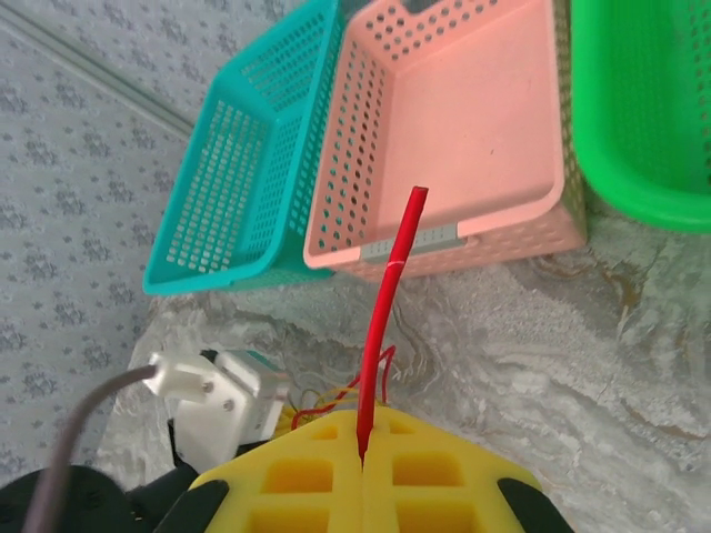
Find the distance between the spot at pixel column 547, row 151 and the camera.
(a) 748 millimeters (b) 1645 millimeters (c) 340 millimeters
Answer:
(c) 340 millimeters
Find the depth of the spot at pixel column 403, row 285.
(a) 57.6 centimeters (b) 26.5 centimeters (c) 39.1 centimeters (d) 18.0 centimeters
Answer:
(c) 39.1 centimeters
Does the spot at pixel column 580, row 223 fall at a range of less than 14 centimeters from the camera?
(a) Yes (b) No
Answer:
(b) No
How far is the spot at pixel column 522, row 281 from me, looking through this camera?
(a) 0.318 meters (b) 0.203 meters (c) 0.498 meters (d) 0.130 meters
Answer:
(a) 0.318 meters
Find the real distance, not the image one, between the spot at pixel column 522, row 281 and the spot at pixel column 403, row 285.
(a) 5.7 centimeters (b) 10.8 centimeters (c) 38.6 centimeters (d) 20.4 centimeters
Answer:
(b) 10.8 centimeters
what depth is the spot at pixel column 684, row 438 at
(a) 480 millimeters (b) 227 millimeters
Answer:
(b) 227 millimeters
